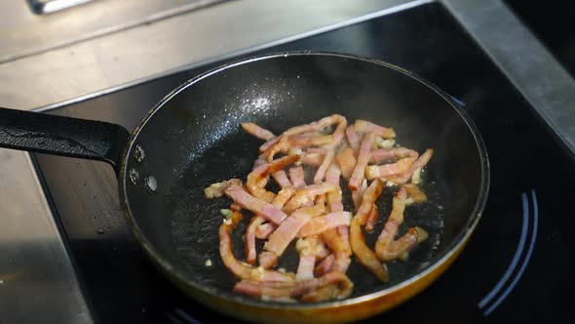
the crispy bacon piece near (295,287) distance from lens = 603 mm.
